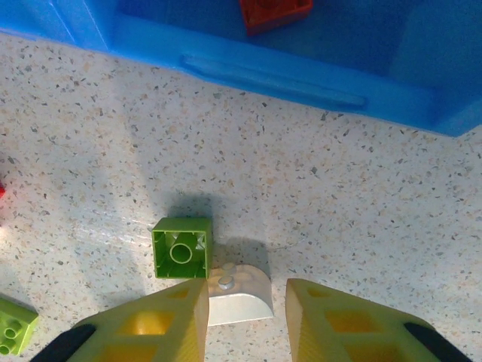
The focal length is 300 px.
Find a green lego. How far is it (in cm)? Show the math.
Position in the image: (181, 239)
Endpoints: (182, 218), (182, 277)
Size in pixels = 277 − 218 = 59 px
True size ≈ 3.5 cm
Depth = focal length × true size / size in pixels = 300 × 3.5 / 59 = 17.8 cm
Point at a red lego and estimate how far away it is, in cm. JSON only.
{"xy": [263, 15], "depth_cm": 13.7}
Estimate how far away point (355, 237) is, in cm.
18.7
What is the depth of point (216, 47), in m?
0.111
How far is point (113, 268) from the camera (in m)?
0.201
